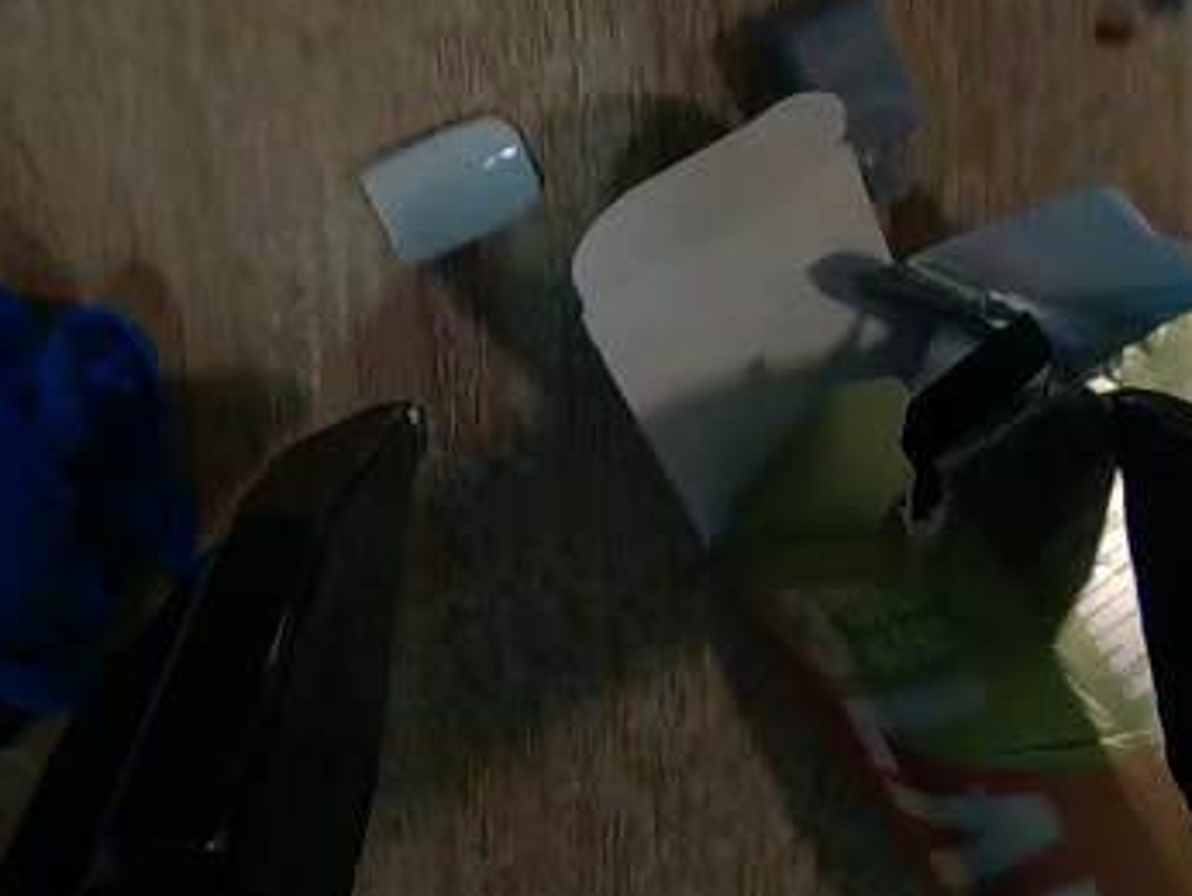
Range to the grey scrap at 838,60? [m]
0.126 meters.
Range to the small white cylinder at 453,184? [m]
0.130 meters.
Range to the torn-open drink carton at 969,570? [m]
0.111 meters.
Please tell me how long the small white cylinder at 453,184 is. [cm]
1.6 centimeters.
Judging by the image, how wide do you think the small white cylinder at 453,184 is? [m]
0.011 meters.
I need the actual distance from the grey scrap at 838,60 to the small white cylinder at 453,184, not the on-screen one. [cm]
3.7 centimeters.
